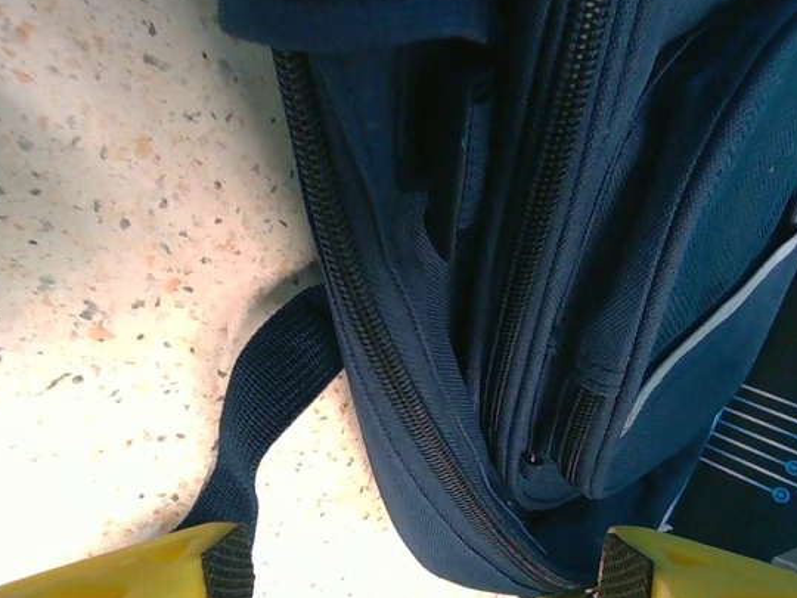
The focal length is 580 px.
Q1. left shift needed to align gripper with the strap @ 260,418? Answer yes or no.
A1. yes

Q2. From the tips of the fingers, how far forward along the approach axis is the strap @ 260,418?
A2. 5.9cm

